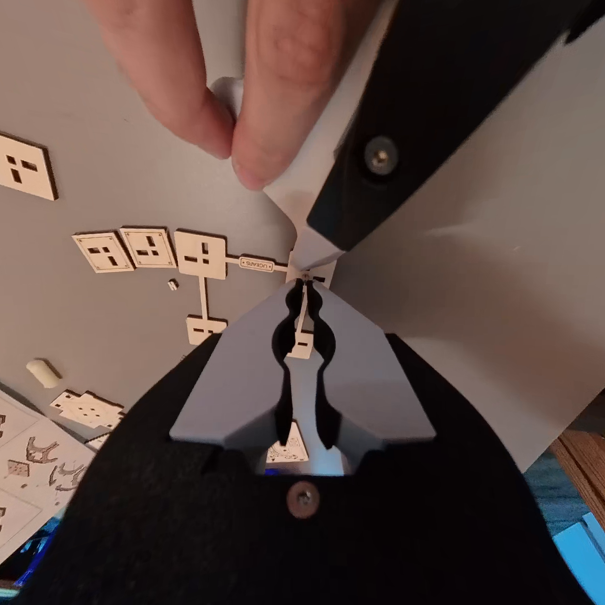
In this picture, how far from the camera is the surface at [149, 153]? No need to be exact.
12 cm
Would you say the surface at [571, 432] lies more than 160 cm from where the camera is? (yes/no)
No
Please report the distance between the lens and the surface at [220, 112]. No need to be exact.
7 cm
The surface at [403, 61] and the surface at [595, 261]: which of them is farther from the lens?
The surface at [595, 261]
Depth reading at the surface at [76, 396]? No need to be exact.
24 cm
From this vantage point, how far off is the surface at [99, 403]? No need to be exact.
24 cm
